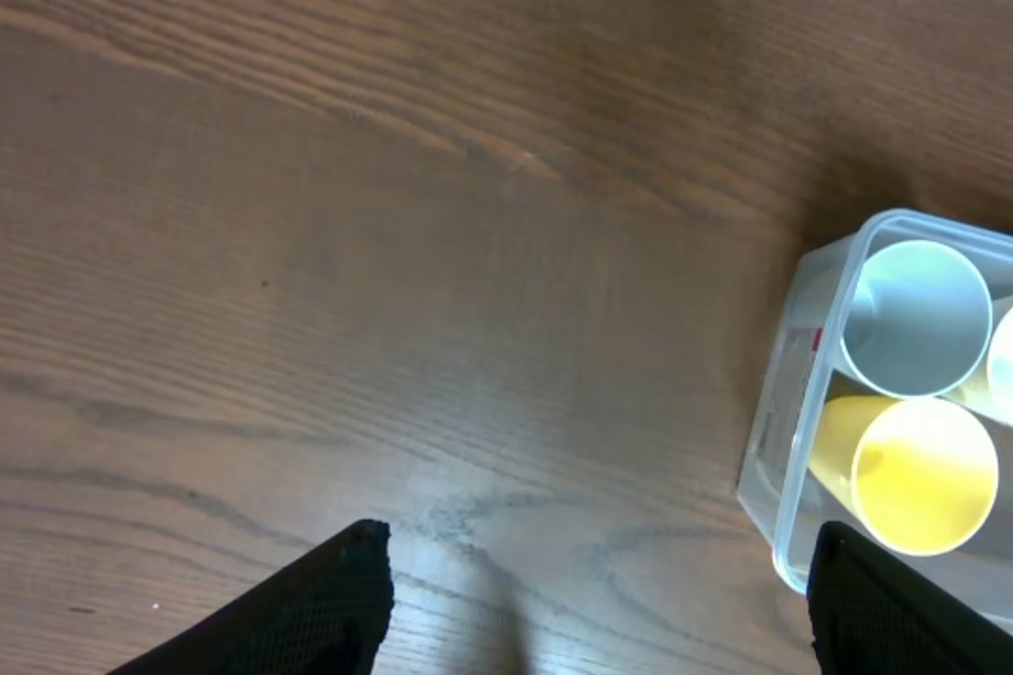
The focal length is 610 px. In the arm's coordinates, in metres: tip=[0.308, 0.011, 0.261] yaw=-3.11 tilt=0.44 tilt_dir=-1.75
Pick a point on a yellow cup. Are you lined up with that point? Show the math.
Yellow cup: pixel (907, 465)
Where the gripper would land: (546, 383)
Error right in the image ≈ 0.191 m
Error up in the image ≈ -0.039 m
Image right, in the arm's axes = (cos(yaw), sin(yaw)) = (cos(-3.11), sin(-3.11)) = (-1.000, -0.032)
Image up, in the arm's axes = (-sin(yaw), cos(yaw)) = (0.032, -1.000)
Move = error right × image right + error up × image up = 0.191 × (-1.000, -0.032) + (-0.039) × (0.032, -1.000) = (-0.192, 0.033) m
Target = tip + move = (0.308, 0.011) + (-0.192, 0.033) = (0.116, 0.044) m
Distance to move = √((-0.192)² + 0.033²) = 0.195 m
Lined up (within 0.02 m)? 0.195 ≥ 0.02, so no
